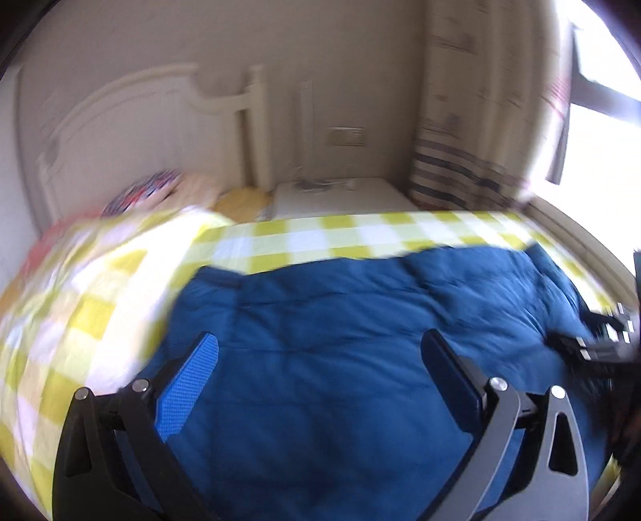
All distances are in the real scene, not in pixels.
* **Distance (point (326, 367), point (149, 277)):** 264mm
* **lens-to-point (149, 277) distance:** 271mm
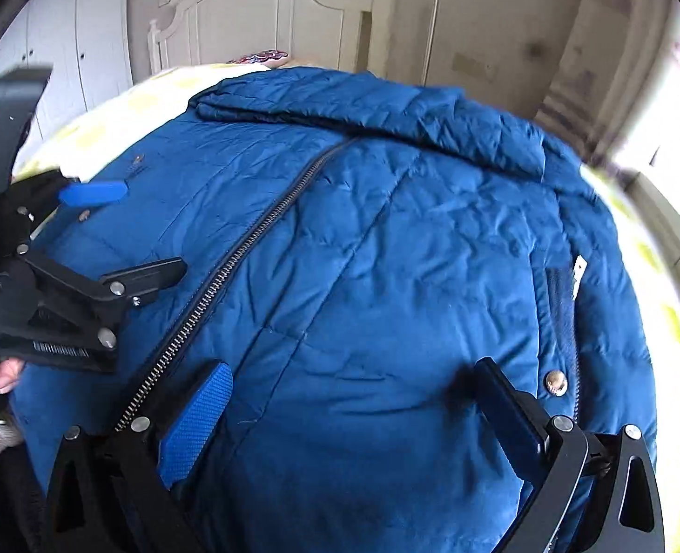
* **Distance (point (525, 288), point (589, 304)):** 54mm
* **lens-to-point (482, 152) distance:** 195mm
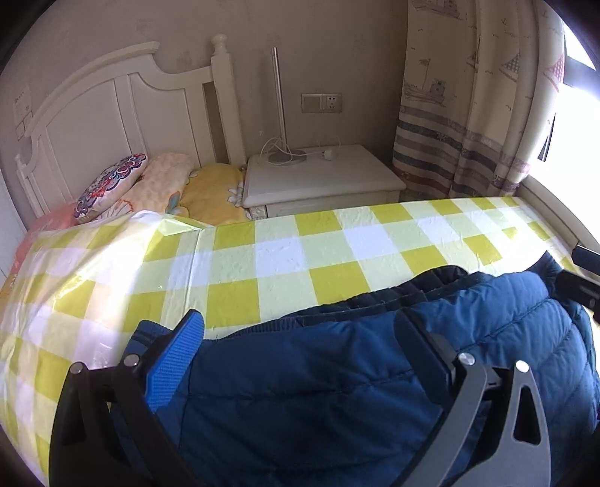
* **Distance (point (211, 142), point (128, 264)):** 752mm
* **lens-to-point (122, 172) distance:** 588mm
